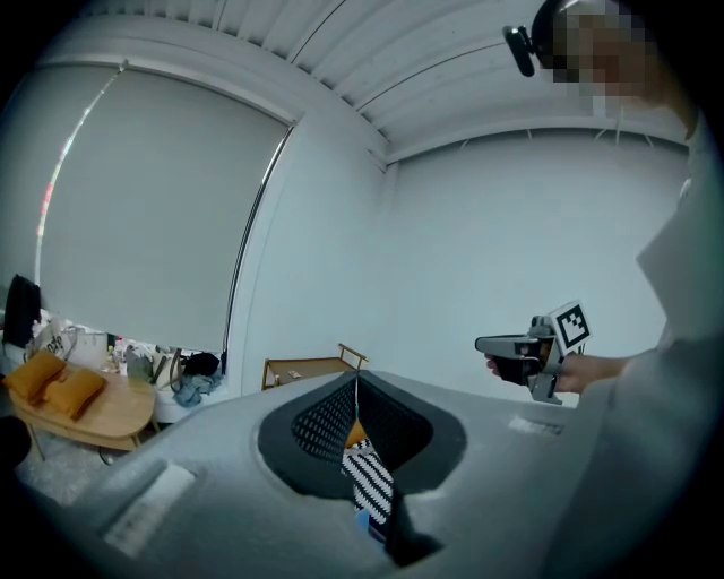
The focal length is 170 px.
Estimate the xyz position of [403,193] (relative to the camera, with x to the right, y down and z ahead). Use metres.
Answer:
(0.467, -0.934, 1.569)

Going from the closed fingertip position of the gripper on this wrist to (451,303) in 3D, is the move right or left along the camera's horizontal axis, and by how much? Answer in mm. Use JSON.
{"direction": "right", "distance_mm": 646}

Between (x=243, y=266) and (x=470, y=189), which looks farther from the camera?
(x=470, y=189)

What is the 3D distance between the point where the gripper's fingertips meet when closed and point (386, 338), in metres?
1.36

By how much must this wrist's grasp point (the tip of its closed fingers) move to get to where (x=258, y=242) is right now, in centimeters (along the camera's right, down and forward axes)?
(-65.6, -34.1, 90.6)

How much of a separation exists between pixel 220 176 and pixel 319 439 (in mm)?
1423

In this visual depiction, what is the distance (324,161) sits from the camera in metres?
1.23

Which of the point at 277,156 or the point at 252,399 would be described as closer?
the point at 252,399

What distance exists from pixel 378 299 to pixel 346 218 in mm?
779

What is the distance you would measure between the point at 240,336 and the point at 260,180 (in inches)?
43.49

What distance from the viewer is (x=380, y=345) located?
4.647 feet

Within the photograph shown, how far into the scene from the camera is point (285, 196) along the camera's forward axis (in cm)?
108.4

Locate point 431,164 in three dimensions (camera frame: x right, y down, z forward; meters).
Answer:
(0.731, -1.196, 1.387)

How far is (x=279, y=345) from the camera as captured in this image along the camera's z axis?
117.6 centimetres

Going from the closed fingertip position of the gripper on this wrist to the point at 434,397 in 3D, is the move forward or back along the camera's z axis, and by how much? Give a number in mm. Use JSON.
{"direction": "back", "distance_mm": 42}

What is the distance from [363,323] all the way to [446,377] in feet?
2.77

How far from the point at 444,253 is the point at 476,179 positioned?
68.9cm

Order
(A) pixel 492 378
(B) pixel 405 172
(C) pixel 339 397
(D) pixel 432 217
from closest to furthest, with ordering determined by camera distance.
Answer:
(C) pixel 339 397 → (A) pixel 492 378 → (D) pixel 432 217 → (B) pixel 405 172

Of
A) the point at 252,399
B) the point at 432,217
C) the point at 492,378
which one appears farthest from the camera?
the point at 432,217

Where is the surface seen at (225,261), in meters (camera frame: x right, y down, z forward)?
(-0.878, -0.163, 0.972)

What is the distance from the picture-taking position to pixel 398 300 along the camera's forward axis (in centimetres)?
138.8

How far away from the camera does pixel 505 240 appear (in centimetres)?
88.6

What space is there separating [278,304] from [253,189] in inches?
33.41

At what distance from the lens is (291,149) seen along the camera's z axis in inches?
40.63

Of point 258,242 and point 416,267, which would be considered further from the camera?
point 416,267

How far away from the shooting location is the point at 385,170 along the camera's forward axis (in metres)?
1.70

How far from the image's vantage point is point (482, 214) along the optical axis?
101.2 cm
